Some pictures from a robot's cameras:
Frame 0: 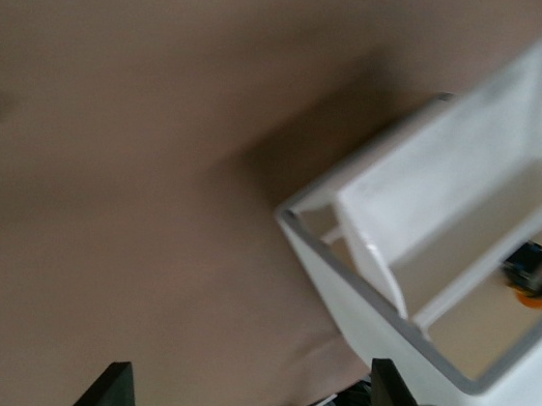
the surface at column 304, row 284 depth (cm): 58
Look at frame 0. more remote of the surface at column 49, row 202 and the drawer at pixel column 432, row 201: drawer at pixel column 432, row 201
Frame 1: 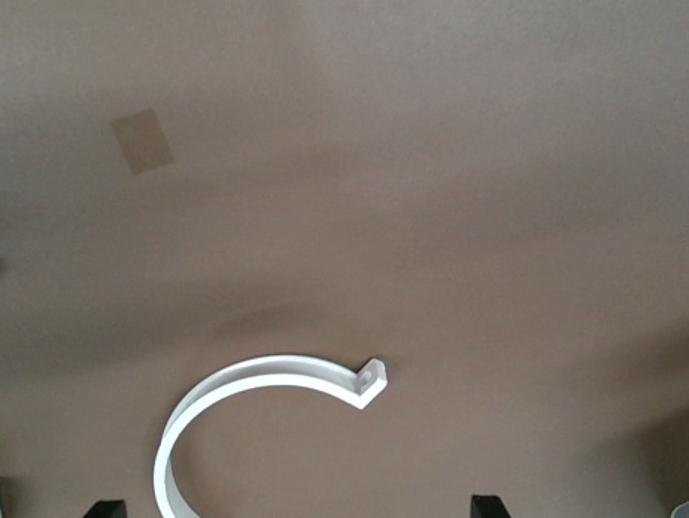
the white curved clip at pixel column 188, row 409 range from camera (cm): 34
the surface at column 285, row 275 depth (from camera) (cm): 34
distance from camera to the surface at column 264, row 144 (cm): 32
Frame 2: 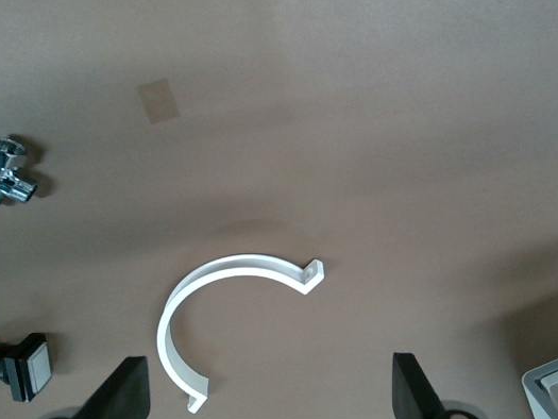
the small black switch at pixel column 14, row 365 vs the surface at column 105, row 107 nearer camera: surface at column 105, row 107
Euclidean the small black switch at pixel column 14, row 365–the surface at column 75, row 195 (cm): 16
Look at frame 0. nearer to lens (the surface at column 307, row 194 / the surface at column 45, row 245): surface at column 45, row 245
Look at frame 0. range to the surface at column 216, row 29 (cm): 35
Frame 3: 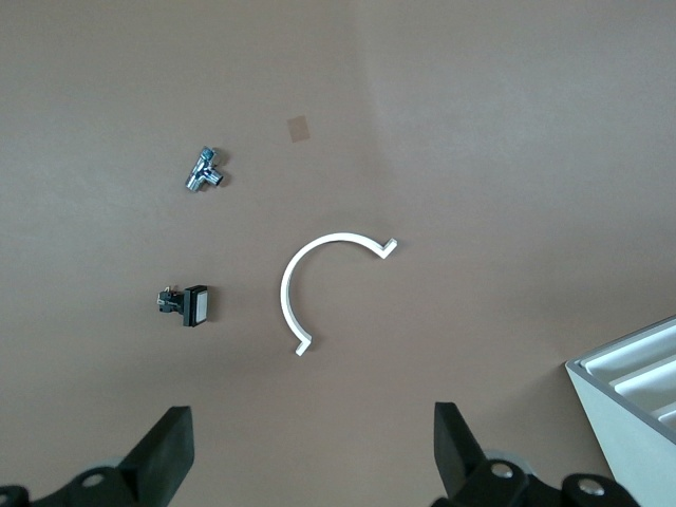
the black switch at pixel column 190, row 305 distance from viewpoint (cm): 52
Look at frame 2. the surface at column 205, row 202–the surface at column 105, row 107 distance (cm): 10
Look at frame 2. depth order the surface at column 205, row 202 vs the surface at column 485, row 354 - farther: surface at column 485, row 354
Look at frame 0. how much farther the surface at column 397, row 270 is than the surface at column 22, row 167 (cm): 7
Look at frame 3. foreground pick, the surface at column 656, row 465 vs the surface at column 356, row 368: surface at column 656, row 465
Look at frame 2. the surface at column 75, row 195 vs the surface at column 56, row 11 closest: surface at column 56, row 11
